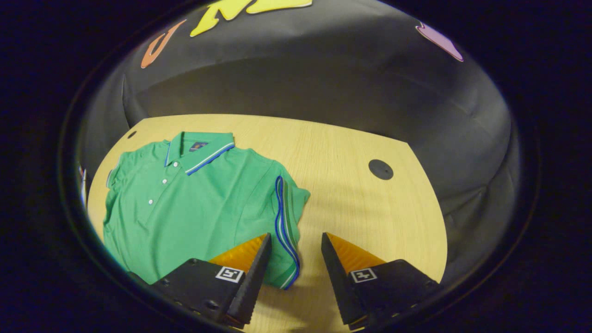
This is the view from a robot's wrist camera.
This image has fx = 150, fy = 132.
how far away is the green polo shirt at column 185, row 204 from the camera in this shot It's about 157 millimetres away.
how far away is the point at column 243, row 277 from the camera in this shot It's about 61 millimetres away.
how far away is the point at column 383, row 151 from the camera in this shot It's about 288 millimetres away.
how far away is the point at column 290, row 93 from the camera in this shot It's about 290 millimetres away.
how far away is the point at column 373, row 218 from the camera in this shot It's about 172 millimetres away.
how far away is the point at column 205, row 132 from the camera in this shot It's about 300 millimetres away.
